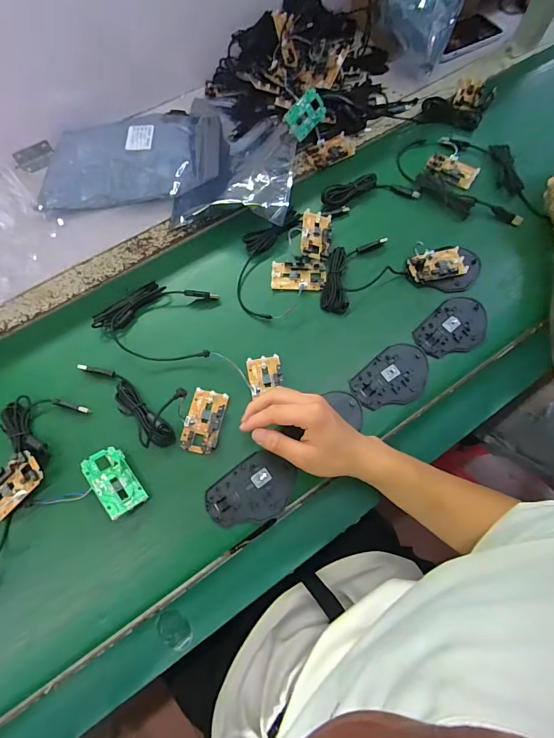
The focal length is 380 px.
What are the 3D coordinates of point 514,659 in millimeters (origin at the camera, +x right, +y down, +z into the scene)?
(122, 149, 198)

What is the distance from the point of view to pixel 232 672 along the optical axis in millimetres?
515

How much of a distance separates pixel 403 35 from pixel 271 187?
1.351 feet

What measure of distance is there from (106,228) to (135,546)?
48.0 centimetres

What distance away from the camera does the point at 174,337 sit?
0.53m

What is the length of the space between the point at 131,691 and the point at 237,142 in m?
0.76

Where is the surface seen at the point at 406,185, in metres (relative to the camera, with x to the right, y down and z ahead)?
(0.216, -0.305, 0.639)

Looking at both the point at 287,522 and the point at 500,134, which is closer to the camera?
the point at 287,522

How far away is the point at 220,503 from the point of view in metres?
0.45

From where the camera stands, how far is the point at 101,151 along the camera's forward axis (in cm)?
59.5

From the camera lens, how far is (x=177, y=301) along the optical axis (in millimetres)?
560

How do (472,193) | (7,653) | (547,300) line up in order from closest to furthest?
(7,653), (547,300), (472,193)

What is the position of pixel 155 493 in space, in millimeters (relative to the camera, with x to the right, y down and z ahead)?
(-146, 150, 461)

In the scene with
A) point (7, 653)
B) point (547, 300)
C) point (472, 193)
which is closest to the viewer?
point (7, 653)

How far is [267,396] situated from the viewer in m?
0.43

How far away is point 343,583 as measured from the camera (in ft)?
1.72

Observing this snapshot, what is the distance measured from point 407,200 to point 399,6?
346 mm

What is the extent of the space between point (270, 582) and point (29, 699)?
26.8 centimetres

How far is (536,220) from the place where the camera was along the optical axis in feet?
1.98

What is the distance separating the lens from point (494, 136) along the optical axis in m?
0.69

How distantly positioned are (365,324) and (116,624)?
1.532ft

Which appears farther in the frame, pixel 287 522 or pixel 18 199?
pixel 18 199

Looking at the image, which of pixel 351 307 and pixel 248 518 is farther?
pixel 351 307
